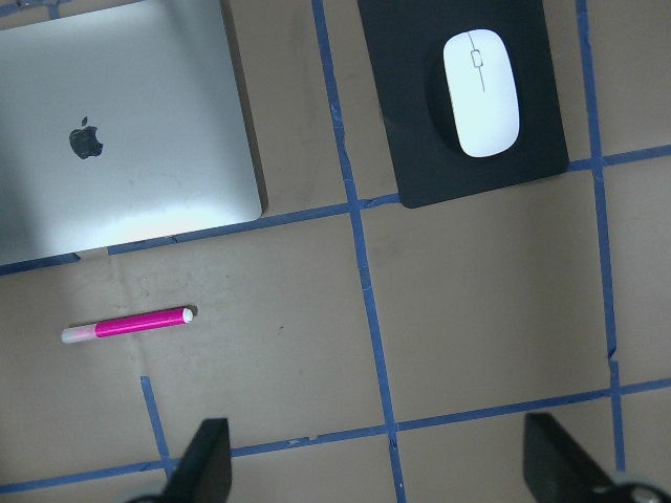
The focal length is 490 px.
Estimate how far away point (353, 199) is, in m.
0.481
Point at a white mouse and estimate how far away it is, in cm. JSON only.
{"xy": [478, 72], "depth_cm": 43.8}
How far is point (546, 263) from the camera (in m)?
0.490
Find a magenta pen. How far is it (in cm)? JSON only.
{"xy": [180, 314], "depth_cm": 48.9}
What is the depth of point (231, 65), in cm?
45.2
